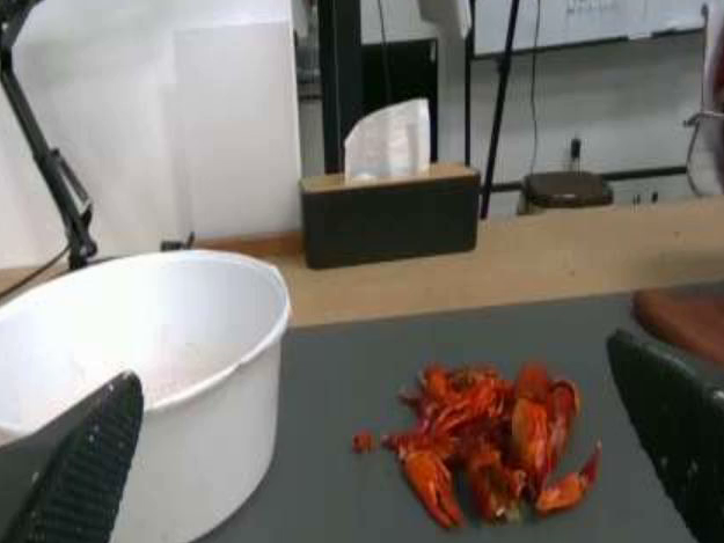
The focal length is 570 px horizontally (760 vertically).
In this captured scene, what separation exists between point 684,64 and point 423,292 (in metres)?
2.70

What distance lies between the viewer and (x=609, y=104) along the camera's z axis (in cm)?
285.7

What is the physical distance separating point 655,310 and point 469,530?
0.32 metres

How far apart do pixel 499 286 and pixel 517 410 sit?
261mm

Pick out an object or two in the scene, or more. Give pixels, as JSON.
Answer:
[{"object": "white container", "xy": [151, 373]}]

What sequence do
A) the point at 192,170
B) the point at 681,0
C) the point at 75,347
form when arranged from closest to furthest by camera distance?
1. the point at 75,347
2. the point at 192,170
3. the point at 681,0

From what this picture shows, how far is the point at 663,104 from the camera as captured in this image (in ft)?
9.41

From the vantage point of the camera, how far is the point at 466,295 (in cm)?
63.3

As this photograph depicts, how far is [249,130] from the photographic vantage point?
76.2 cm

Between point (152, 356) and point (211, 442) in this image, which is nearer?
point (211, 442)

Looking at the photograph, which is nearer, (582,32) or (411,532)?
(411,532)

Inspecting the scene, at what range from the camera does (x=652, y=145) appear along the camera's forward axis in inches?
115.50

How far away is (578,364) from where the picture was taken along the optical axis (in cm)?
51.9

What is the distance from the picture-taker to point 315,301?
63.5cm

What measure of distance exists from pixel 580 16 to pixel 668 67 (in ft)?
1.75

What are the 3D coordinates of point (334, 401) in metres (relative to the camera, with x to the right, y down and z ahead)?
(-0.024, 0.081, 0.461)

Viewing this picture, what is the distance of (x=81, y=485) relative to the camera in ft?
0.40

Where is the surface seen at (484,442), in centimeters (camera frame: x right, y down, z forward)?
(8.7, 9.3, 40.6)
